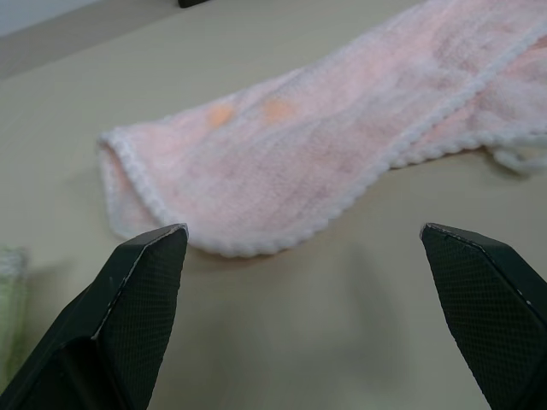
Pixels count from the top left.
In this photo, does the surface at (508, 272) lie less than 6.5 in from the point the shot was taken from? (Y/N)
Y
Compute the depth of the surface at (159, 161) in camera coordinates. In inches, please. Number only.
8.5
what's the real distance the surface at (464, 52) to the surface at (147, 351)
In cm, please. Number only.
25.6
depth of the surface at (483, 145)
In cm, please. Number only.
18.1
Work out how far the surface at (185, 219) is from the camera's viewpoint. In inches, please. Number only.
7.2
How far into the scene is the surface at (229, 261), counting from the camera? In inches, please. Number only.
6.3
